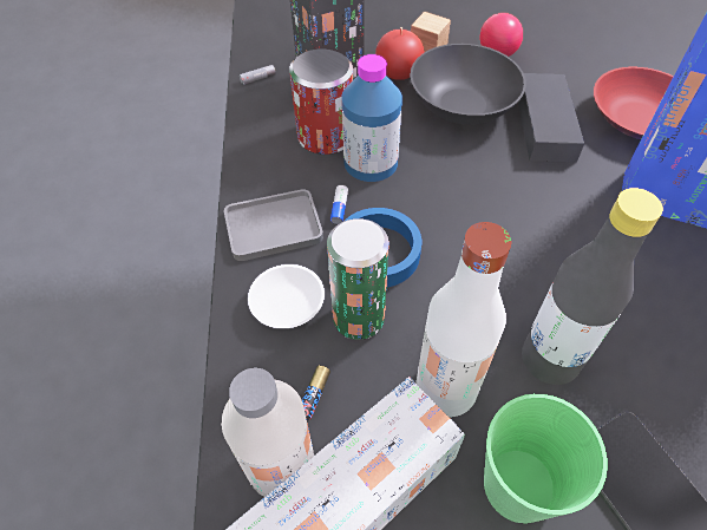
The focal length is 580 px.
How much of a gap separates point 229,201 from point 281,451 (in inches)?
14.52

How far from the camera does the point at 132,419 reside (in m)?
1.354

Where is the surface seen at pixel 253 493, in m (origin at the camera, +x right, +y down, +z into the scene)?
(-0.085, 0.196, 0.502)

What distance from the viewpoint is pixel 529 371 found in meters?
0.561

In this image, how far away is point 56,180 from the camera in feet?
5.901

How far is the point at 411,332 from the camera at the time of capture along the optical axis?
23.22 inches

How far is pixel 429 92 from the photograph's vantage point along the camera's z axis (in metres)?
0.797

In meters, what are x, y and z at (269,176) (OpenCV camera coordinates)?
(-0.103, -0.110, 0.721)

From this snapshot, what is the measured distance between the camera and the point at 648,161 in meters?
0.624

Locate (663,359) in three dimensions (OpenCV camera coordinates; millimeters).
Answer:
(314, 96, 566)

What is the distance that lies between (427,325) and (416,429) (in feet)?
0.285

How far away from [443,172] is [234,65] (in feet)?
1.190

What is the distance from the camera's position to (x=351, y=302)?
0.525 meters

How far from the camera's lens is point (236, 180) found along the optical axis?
718 millimetres

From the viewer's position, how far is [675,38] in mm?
892
